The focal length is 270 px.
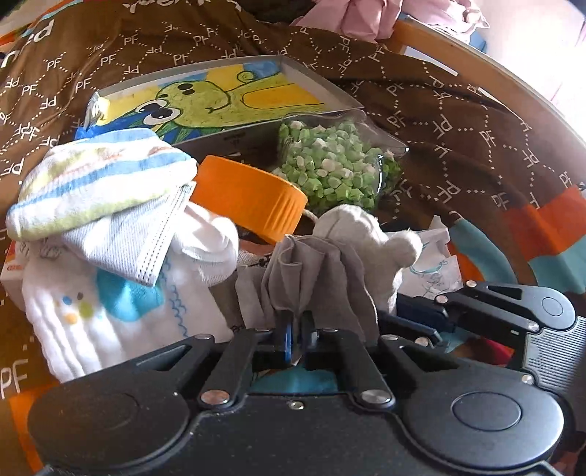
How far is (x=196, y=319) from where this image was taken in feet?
0.478

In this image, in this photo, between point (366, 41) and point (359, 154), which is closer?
point (359, 154)

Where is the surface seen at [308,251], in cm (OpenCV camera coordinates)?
(0.6, 0.0, 13.8)

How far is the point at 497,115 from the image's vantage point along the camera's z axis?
0.292 metres

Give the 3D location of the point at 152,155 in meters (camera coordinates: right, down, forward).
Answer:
(-0.084, -0.057, 0.138)

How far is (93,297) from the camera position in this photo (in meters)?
0.120

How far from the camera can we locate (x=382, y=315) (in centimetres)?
14.5

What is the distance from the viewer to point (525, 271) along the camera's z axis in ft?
0.795

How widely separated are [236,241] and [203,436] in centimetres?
12.7

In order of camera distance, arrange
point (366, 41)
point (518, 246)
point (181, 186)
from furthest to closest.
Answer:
point (366, 41), point (518, 246), point (181, 186)

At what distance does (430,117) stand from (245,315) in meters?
0.373

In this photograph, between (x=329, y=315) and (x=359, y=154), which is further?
(x=359, y=154)

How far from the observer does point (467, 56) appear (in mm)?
346

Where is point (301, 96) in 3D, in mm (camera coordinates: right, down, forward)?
(8, -254, 393)

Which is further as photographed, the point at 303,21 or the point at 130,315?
the point at 303,21

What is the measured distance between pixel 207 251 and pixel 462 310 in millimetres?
156

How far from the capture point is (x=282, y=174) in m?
0.238

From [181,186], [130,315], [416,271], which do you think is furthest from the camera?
[416,271]

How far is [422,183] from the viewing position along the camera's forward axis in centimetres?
31.7

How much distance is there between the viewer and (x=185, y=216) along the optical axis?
6.46 inches

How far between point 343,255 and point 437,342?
71 millimetres

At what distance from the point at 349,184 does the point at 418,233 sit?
0.078 metres

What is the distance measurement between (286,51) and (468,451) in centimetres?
60.0
